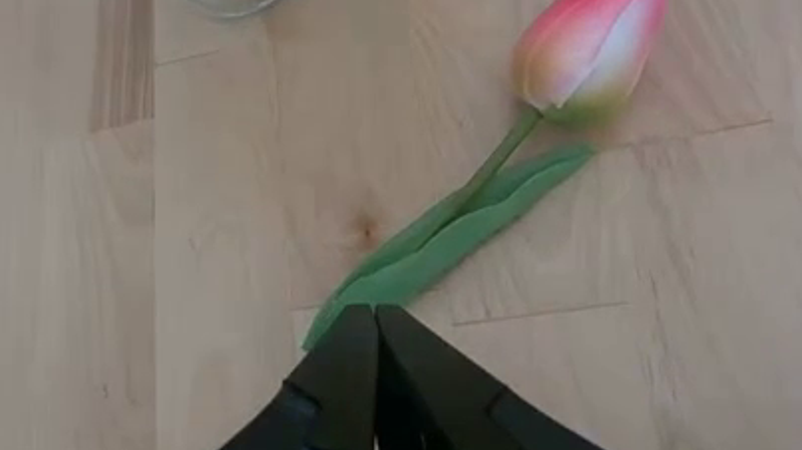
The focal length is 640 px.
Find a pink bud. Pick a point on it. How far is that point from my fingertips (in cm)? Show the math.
Where the fingertips would meet: pixel (377, 327), depth: about 10.9 cm
Pink bud: pixel (582, 52), depth: about 16.2 cm
Ahead = object depth - fingertip depth = 16.2 - 10.9 = 5.3 cm
Right of the fingertips: about 5.7 cm
Down from the fingertips: about -6.0 cm
Straight-line distance = sqrt(ahead^2 + right^2 + down^2) = sqrt(5.3^2 + 5.7^2 + (-6.0)^2) = 9.8 cm
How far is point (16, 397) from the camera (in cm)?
21.3
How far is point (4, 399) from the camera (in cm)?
21.5
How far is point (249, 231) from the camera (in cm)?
20.4
